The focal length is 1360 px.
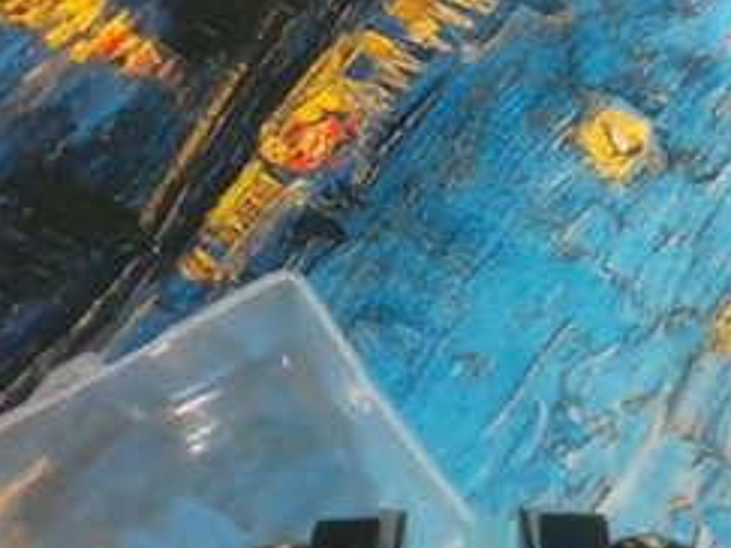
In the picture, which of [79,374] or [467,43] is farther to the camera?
[467,43]

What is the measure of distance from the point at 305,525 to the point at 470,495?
44 mm

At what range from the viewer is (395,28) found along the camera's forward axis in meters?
0.43

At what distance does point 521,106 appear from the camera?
0.42m

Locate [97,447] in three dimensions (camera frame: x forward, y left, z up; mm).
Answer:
(368, 69, -45)

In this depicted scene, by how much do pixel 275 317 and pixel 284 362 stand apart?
0.54 inches

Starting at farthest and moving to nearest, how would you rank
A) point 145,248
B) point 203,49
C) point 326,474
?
point 203,49
point 145,248
point 326,474

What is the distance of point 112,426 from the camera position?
0.37 meters

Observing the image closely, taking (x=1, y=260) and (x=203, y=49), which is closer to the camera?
(x=1, y=260)

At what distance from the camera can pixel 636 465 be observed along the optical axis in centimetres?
37.3

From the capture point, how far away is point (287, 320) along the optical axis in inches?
15.16

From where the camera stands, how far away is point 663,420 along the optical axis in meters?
0.38

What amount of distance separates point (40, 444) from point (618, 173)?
0.18 meters

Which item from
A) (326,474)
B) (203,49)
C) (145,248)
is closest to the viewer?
(326,474)

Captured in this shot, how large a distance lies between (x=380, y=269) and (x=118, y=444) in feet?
0.28

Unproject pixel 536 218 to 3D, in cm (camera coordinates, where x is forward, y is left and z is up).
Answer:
(40.4, -5.1, 1.6)

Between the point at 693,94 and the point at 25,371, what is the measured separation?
0.713ft

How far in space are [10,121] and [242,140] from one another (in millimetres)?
67

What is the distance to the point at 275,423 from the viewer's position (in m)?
0.37

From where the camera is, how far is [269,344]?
38.2 centimetres

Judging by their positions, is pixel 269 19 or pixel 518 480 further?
pixel 269 19

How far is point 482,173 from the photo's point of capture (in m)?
0.41

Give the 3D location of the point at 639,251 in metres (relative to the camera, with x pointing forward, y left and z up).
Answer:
(0.401, -0.082, 0.006)
